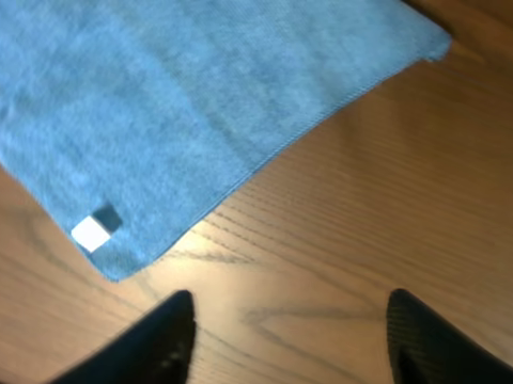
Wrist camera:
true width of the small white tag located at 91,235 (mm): 22
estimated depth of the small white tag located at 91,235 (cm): 25.5
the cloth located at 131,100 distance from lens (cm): 22.8
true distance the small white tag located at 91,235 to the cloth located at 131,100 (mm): 105
